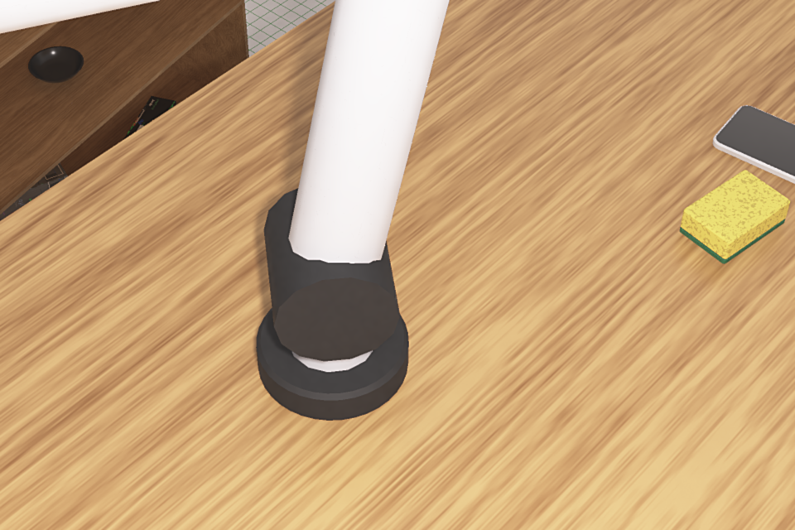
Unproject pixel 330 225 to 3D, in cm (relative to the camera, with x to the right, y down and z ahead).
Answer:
(-5.0, -2.9, 110.1)

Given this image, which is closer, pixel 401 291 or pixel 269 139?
pixel 401 291

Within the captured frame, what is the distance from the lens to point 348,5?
977 millimetres

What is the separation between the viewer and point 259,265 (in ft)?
4.428

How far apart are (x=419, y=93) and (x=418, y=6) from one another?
84 mm

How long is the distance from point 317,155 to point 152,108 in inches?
59.71

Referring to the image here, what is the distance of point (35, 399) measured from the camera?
1.241 m

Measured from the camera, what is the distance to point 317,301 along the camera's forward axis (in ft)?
3.708

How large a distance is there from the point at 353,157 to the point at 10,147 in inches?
49.67

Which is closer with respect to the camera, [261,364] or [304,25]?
[261,364]

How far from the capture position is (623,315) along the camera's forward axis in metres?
1.312

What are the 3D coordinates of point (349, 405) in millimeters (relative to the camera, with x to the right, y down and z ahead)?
(-39, 116, 1212)

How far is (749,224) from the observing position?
1349mm

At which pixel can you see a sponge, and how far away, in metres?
[734, 216], 1.356 metres

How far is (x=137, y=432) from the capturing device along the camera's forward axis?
1218 millimetres

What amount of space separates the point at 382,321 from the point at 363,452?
0.120 metres

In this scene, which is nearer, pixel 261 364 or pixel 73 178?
pixel 261 364

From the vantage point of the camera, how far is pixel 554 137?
58.05 inches
